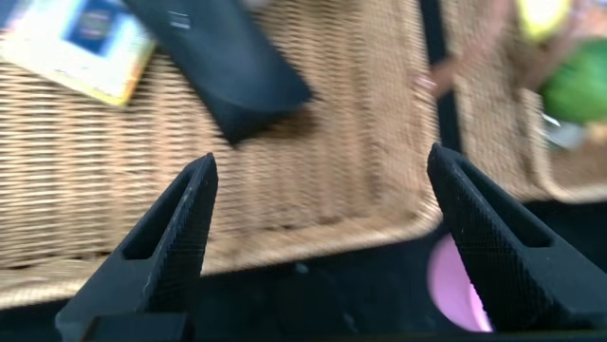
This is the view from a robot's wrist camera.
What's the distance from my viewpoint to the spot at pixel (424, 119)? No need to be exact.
20 centimeters
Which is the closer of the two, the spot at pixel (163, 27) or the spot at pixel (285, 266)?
the spot at pixel (163, 27)
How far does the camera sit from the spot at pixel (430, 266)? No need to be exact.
27 centimeters
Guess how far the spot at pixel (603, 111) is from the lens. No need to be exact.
23 centimeters
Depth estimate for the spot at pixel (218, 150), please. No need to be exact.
22 centimeters
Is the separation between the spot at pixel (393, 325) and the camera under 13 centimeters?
no
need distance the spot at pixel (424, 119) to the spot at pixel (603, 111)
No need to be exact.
14 centimeters
